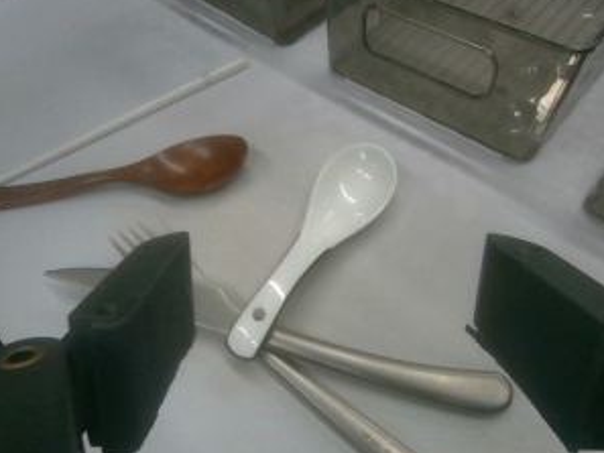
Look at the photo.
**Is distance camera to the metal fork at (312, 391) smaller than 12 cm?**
no

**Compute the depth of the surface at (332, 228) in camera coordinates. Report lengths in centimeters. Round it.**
23 cm

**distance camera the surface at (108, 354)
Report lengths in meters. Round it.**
0.06 m

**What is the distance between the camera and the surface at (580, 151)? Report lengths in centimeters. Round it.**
26 cm

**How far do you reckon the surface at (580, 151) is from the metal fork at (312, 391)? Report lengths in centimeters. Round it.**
21 cm

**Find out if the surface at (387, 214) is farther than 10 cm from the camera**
yes

